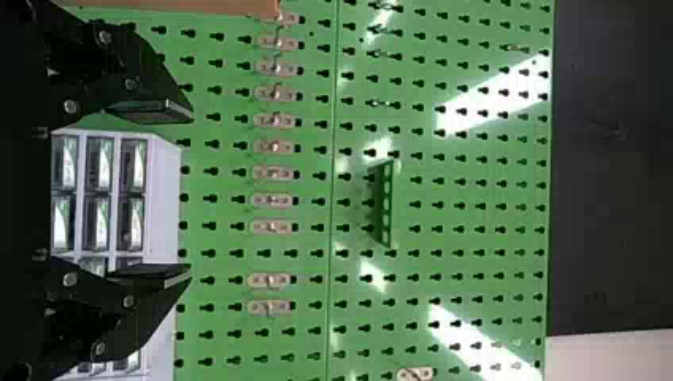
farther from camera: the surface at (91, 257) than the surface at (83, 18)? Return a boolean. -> False
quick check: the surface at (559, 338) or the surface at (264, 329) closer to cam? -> The surface at (264, 329).
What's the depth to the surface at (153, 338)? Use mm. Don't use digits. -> Five hundred thirty-five millimetres.
